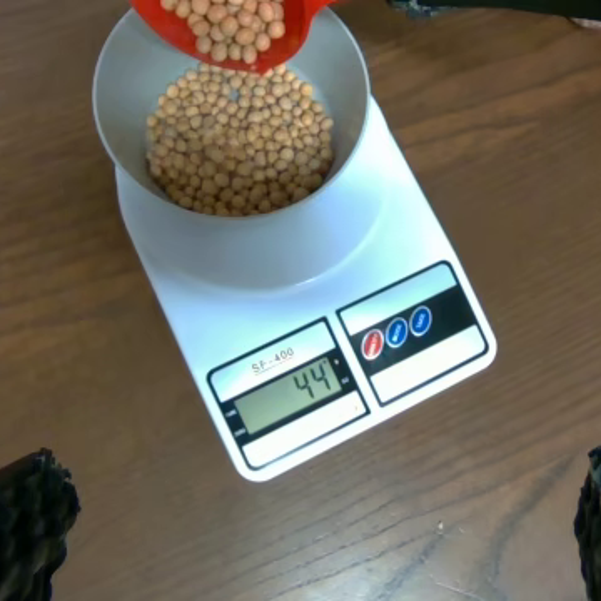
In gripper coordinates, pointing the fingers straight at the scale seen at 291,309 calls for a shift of 1.9 centimeters to the left and 5.5 centimeters down.
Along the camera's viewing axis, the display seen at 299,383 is 27.9 centimeters out.
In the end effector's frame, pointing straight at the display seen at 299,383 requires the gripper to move down.
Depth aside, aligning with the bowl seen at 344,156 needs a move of 0.7 centimeters to the right and 2.1 centimeters up.
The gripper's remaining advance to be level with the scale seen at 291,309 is 17.9 centimeters.
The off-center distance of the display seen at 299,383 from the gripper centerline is 1.5 centimeters to the left.
